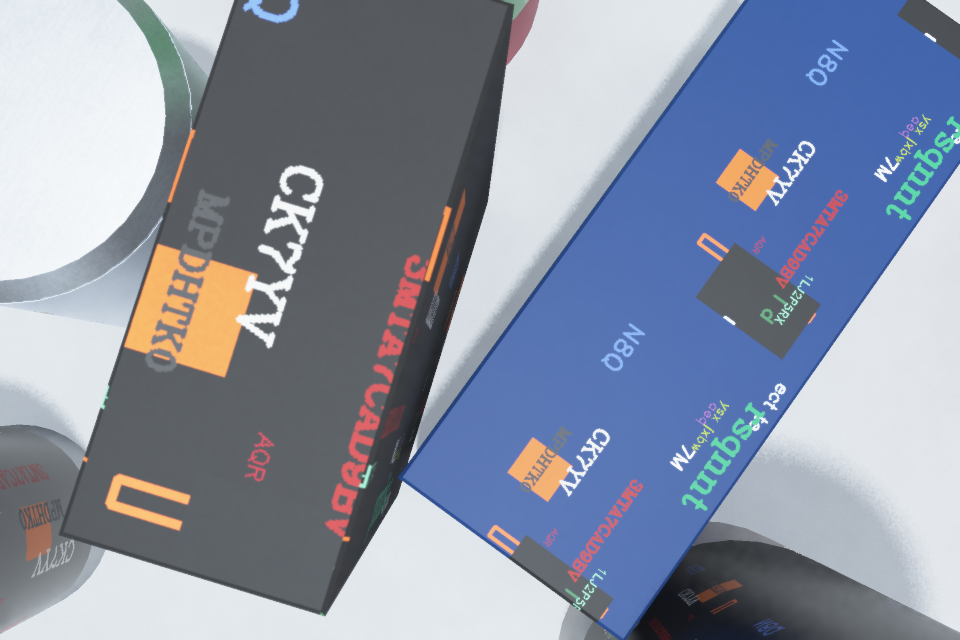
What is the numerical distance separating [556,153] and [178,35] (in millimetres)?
122

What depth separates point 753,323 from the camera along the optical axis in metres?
0.227

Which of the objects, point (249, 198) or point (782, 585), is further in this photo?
point (782, 585)

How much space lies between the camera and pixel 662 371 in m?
0.226

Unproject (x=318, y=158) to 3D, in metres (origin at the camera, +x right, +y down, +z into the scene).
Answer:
(-0.023, -0.023, 0.150)

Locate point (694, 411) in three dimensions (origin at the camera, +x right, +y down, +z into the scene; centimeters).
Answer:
(4.7, 2.0, 22.5)

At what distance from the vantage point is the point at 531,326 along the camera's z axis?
0.226m

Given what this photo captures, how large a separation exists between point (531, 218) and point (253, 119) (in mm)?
174

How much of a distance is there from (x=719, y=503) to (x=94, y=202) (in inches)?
5.68

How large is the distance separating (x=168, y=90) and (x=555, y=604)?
187 millimetres

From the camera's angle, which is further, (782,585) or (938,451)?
(938,451)

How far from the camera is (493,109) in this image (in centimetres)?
18.4

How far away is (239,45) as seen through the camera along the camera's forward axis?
0.496 ft

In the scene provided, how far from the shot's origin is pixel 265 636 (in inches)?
12.15

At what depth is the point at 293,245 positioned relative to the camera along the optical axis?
0.490 ft

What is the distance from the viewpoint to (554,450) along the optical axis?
0.224 meters

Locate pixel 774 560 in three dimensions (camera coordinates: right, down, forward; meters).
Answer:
(0.069, 0.056, 0.242)

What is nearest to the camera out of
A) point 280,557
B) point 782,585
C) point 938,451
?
point 280,557

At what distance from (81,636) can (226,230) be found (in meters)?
0.208

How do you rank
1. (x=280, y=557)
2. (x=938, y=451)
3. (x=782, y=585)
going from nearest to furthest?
1. (x=280, y=557)
2. (x=782, y=585)
3. (x=938, y=451)

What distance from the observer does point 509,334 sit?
0.226m

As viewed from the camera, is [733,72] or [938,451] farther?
[938,451]

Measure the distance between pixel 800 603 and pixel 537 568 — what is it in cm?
5.5
